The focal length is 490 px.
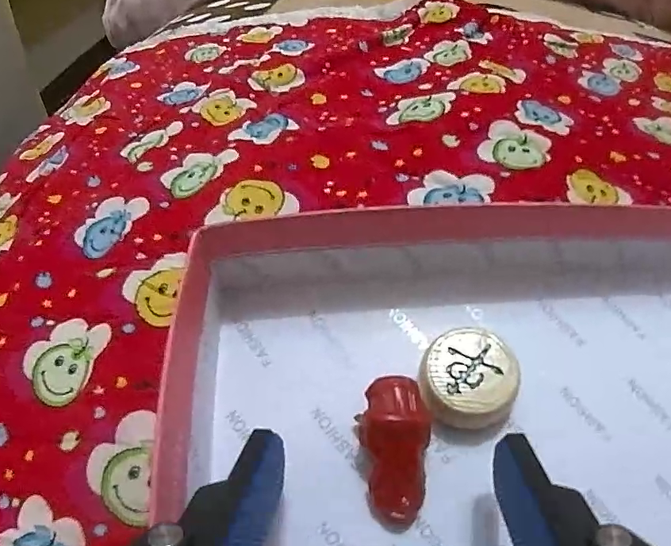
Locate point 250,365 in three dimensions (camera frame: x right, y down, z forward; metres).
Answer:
(-0.028, 0.030, 0.156)

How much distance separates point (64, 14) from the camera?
4.536 ft

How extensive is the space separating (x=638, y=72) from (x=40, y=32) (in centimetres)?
166.5

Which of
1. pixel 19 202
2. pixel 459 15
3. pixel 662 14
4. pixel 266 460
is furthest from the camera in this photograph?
pixel 662 14

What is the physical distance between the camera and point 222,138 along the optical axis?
255mm

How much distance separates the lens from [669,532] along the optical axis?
109 millimetres

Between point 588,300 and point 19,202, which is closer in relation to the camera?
point 588,300

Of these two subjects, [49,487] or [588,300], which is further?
[588,300]

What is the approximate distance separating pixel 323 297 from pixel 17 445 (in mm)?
128

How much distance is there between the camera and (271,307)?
0.166 meters

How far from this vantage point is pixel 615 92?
298 millimetres

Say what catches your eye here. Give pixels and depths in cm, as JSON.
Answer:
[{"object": "pink-rimmed box", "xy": [509, 232], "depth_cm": 15.5}, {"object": "red toy", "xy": [396, 451], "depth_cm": 12.4}]

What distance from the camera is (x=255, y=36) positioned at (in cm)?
38.3

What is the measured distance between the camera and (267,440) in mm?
116

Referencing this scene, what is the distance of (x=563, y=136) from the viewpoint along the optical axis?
0.236 meters

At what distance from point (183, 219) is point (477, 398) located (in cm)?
14.6

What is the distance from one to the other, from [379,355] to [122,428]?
90mm

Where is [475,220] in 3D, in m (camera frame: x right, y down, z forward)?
(0.045, -0.018, 0.152)
